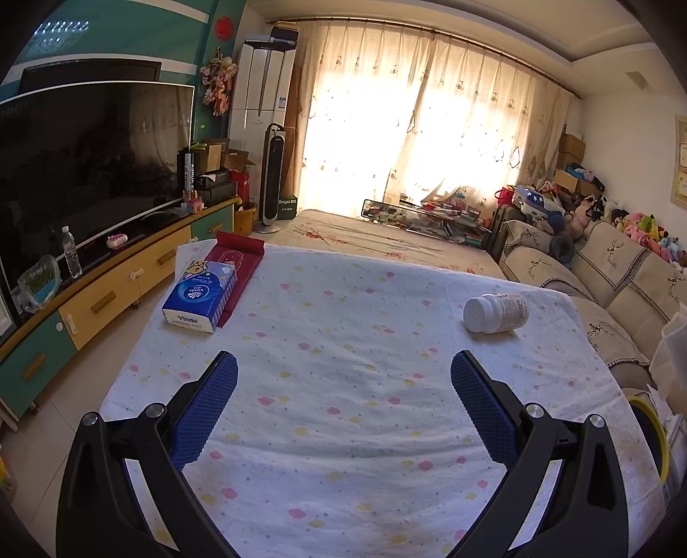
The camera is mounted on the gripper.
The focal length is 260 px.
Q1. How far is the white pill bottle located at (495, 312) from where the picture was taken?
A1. 25.3 cm

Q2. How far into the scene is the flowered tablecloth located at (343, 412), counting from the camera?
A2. 17.5 cm

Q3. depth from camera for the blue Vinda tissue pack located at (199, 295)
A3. 21.6 cm

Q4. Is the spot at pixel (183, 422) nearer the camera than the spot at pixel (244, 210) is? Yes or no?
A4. yes

